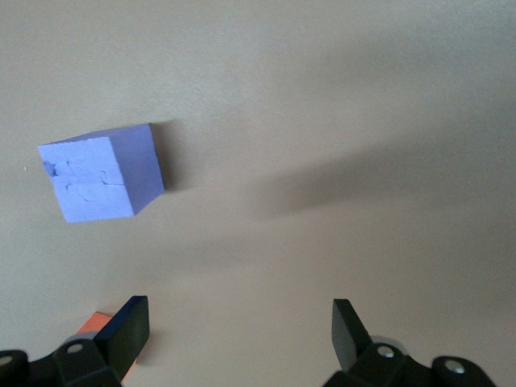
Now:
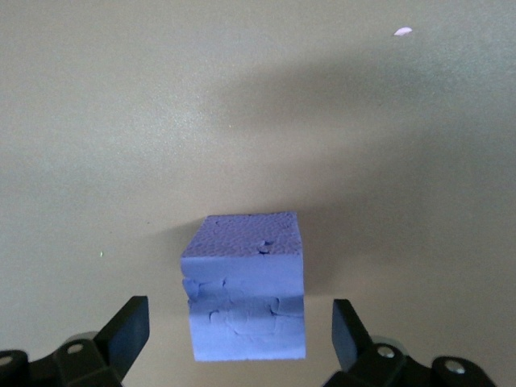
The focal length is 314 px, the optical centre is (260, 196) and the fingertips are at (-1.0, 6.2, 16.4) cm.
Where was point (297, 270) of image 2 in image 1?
[110, 148]
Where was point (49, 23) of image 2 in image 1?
out of view
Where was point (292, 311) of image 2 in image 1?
[116, 180]
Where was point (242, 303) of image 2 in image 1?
[83, 177]
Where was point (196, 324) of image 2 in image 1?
[59, 195]
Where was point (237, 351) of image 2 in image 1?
[90, 213]
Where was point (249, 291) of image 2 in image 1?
[85, 167]
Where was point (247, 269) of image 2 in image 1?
[80, 150]
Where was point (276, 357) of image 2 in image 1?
[115, 216]
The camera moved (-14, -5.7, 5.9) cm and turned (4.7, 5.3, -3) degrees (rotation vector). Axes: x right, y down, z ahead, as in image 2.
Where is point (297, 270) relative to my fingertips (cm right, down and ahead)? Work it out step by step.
Match in image 1: (110, 148)
Lens distortion: small
With the camera's turn undone = (110, 148) rotated by (-4.7, -5.3, 3) degrees = (77, 164)
Shift in x = 77 - 297 = -220 px
Pixels from centre = 77 - 260 = -183 px
Depth = (focal length * move right - pixels from centre * move ahead) / shift = (314 * (-14) - (-183) * 5.9) / (-220) = (-4396 - (-1079.7)) / (-220) = -3316.3 / (-220) = 15.1 cm
Right of the camera = (x - centre x) * depth / focal length = (297 - 260) * 15.1 / 314 = 1.8 cm
Down from the camera = (y - centre y) * depth / focal length = (270 - 196) * 15.1 / 314 = 3.6 cm
From the fingertips = (right, down, depth) - fingertips = (1.8, 3.6, 15.1) - (-1.0, 6.2, 16.4) = (2.8, -2.6, -1.3) cm
Between the fingers? no
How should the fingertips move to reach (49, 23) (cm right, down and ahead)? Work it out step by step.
Match in image 1: out of view, so can't triangulate
Depth by eye ≈ 17.9 cm
Right of the camera ≈ -12.2 cm
Down from the camera ≈ -10.0 cm
From the fingertips = (right, down, depth) - fingertips = (-12.2, -10.0, 17.9) - (-1.0, 6.2, 16.4) = (-11.2, -16.2, 1.5) cm
Between the fingers? no
